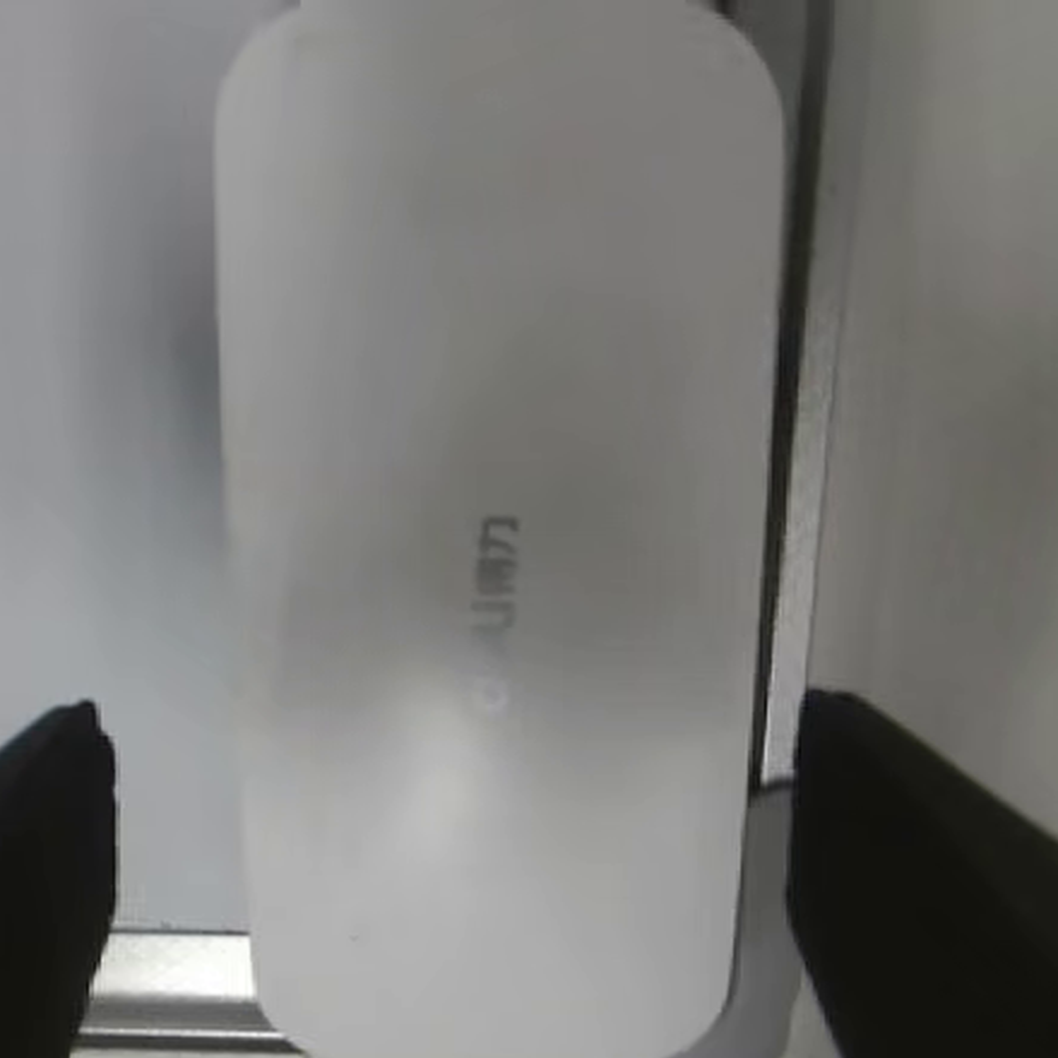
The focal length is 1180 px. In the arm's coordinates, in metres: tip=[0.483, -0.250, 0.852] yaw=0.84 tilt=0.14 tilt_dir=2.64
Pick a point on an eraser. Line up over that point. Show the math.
Eraser: pixel (494, 554)
Going straight down, the gripper lands at: (451, 671)
Offset right in the picture ≈ 0.006 m
Offset up in the picture ≈ 0.016 m
Picture right, in the arm's axes = (cos(yaw), sin(yaw)) = (cos(0.84), sin(0.84)) = (0.667, 0.745)
Picture up, in the arm's axes = (-sin(yaw), cos(yaw)) = (-0.745, 0.667)
Move = offset right · picture right + offset up · picture up = 0.006 · (0.667, 0.745) + 0.016 · (-0.745, 0.667) = (-0.008, 0.015) m
Target = tip + move = (0.483, -0.250) + (-0.008, 0.015) = (0.475, -0.235) m
Length of the move = √((-0.008)² + 0.015²) = 0.017 m
Already lined up (within 0.02 m)? 0.017 < 0.02, so yes
